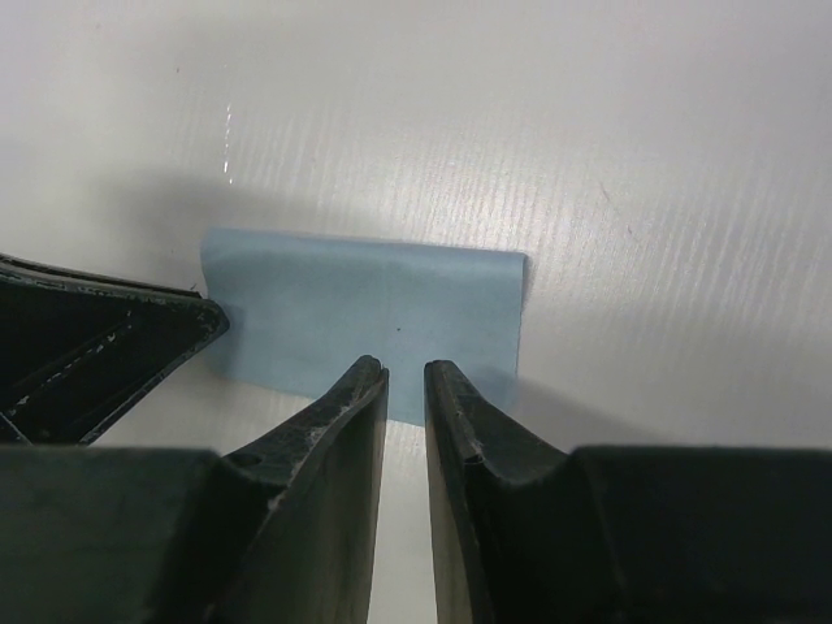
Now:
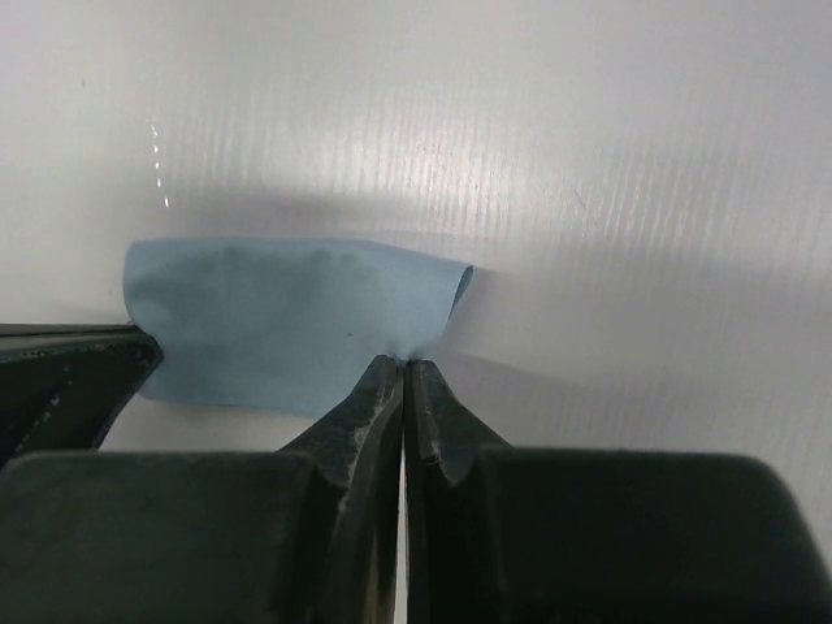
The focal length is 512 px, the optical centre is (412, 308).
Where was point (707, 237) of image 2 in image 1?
[725, 235]
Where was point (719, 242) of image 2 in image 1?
[737, 241]
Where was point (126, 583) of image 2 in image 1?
on the gripper
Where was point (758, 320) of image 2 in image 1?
[774, 322]
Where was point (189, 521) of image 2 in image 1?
on the gripper
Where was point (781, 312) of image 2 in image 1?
[799, 315]
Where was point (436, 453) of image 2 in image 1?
on the gripper
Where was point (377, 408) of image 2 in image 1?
on the gripper
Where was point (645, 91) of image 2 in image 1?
[672, 94]
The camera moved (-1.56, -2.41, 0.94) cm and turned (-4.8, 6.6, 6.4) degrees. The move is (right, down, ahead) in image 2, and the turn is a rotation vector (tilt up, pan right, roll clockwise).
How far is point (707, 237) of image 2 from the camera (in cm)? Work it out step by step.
In image 1: (725, 235)
Lens distortion: small
Corrected for the turn = (725, 235) rotated by (4.8, -6.6, -6.4) degrees = (642, 166)
Disparity in y = 166 − 237 = -71 px
Pixels from centre = 166 − 308 = -142 px
Depth = (focal length × move down − pixels from centre × move ahead) / disparity = (512 × (-2.41) − (-142) × 0.94) / (-71) = (-1233.92 − (-133.48)) / (-71) = -1100.44 / (-71) = 15.5 cm
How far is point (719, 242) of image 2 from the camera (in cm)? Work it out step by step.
In image 1: (737, 241)
Lens distortion: small
Corrected for the turn = (737, 241) rotated by (4.8, -6.6, -6.4) degrees = (653, 171)
Disparity in y = 171 − 242 = -71 px
Pixels from centre = 171 − 308 = -137 px
Depth = (focal length × move down − pixels from centre × move ahead) / disparity = (512 × (-2.41) − (-137) × 0.94) / (-71) = (-1233.92 − (-128.78)) / (-71) = -1105.14 / (-71) = 15.6 cm
